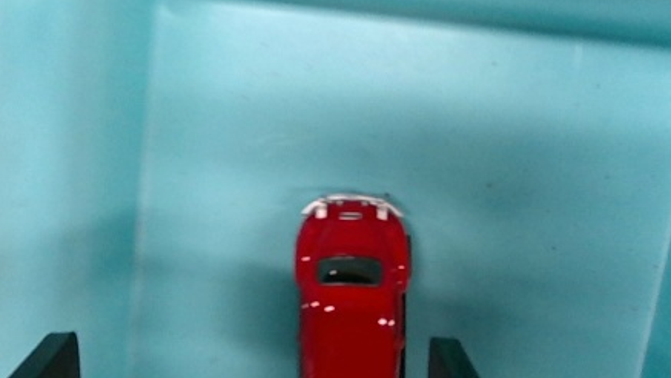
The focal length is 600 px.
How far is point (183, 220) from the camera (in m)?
0.262
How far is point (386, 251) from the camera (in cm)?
22.4
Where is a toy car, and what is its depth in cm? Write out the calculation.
Position in the image: (353, 245)
Edge pixels: (300, 330), (404, 330)
Size in the image = 404 − 300 = 104 px
True size ≈ 3.9 cm
Depth = focal length × true size / size in the image = 600 × 3.9 / 104 = 22.5 cm
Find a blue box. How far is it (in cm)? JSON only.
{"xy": [565, 111], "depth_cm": 23.6}
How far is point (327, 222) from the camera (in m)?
0.233
